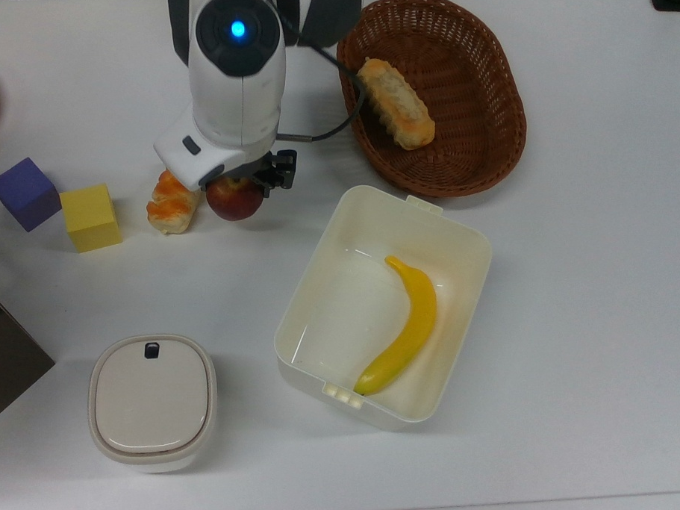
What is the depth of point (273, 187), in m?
0.820
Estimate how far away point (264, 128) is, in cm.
63.2
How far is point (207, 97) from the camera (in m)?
0.565
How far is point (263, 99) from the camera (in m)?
0.567
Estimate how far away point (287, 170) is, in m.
0.768
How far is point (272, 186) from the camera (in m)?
0.820
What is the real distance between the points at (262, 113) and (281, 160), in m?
0.183
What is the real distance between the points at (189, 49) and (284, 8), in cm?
10.4
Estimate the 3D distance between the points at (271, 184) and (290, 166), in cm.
5.4
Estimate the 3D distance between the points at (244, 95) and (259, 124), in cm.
6.3
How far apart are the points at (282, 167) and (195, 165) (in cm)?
15.4
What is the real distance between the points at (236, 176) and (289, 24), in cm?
18.8
